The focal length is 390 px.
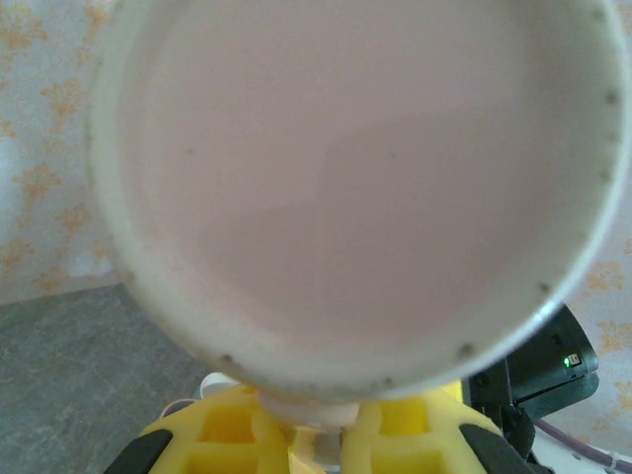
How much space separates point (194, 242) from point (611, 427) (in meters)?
0.73

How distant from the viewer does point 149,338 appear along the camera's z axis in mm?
703

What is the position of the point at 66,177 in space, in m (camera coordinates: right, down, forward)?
(-0.351, -0.087, 0.552)

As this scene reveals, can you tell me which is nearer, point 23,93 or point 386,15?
point 386,15

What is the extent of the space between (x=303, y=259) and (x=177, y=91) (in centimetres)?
3.4

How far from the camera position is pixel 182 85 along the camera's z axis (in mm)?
62

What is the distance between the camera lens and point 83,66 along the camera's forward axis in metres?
0.48

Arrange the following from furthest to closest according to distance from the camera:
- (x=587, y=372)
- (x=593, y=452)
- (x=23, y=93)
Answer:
(x=23, y=93)
(x=593, y=452)
(x=587, y=372)

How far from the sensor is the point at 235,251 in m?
0.06

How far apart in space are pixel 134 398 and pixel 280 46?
2.136 ft

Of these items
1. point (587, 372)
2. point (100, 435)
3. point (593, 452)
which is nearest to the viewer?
point (587, 372)

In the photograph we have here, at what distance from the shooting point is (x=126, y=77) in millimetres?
60

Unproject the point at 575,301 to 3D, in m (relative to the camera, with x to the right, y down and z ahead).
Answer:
(0.363, 0.088, 0.530)

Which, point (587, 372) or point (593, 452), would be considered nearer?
point (587, 372)

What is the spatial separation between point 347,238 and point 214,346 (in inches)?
0.97

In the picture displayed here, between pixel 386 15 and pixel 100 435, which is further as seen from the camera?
pixel 100 435

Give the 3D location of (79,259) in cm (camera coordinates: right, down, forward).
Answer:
(-39.8, 3.7, 66.2)

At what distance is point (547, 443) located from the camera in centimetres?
29.4

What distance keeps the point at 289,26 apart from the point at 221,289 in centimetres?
4.3

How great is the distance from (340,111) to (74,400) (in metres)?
0.63

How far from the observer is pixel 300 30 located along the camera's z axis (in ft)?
0.20

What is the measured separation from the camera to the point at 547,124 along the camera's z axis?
0.06 meters

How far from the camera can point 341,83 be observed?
6.0 cm
